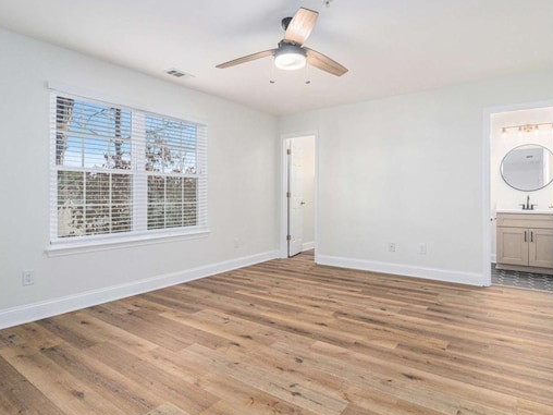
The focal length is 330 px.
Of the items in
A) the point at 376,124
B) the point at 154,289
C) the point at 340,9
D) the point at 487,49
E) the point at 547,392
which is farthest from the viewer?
the point at 376,124

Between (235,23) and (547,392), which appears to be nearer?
(547,392)

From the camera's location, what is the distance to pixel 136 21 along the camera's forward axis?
2.77 meters

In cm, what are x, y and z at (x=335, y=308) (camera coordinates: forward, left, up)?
(325, -59, -101)

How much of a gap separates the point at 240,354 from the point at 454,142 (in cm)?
373

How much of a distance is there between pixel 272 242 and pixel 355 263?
1563 millimetres

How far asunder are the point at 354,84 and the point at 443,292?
2.75m

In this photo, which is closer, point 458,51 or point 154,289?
point 458,51

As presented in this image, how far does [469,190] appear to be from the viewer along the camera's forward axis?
163 inches

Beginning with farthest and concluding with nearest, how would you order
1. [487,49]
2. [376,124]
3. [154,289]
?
[376,124] → [154,289] → [487,49]

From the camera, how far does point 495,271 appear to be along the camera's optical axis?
191 inches

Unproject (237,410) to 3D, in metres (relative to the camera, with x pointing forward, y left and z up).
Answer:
(1.70, 0.20, -1.05)

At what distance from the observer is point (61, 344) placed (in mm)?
2524

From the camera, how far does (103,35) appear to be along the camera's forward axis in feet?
9.90

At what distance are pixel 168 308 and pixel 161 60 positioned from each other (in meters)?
2.56

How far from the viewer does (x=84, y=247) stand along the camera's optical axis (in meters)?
3.40

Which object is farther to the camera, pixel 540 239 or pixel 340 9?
pixel 540 239

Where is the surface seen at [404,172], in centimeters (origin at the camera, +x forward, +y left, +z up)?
(467, -182, 49)

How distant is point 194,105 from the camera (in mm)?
4514

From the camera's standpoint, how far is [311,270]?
196 inches

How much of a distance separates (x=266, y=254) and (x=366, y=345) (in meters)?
3.46

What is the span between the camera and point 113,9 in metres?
2.60

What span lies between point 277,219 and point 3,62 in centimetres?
413
